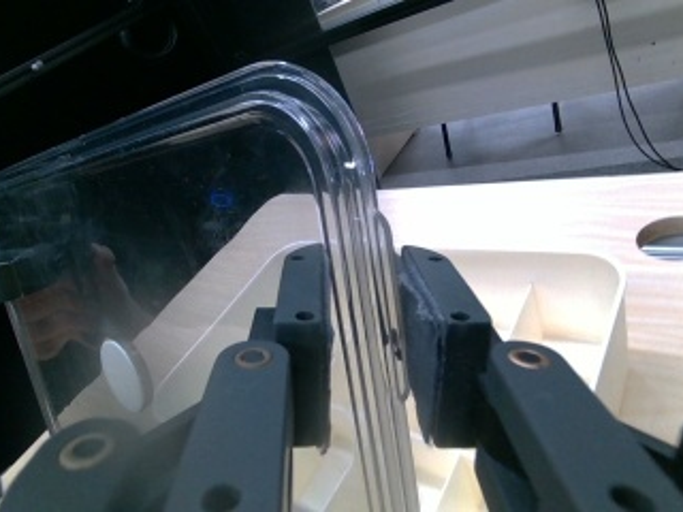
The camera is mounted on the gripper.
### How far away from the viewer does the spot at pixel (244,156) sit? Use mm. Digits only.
166

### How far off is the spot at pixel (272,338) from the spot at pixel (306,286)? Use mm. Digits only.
14

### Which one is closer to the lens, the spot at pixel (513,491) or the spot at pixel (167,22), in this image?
spot at pixel (513,491)

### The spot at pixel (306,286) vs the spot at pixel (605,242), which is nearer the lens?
spot at pixel (306,286)

